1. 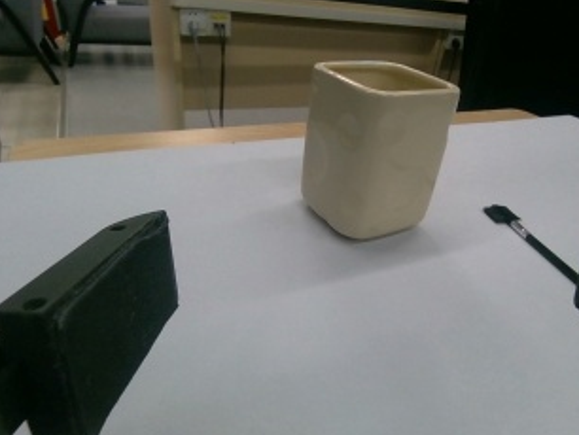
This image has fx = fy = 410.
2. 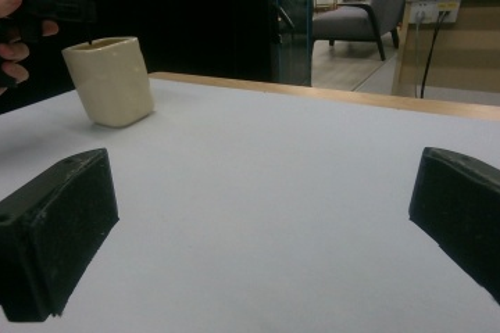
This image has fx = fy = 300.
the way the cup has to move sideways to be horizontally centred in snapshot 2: right.
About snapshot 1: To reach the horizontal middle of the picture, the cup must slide left.
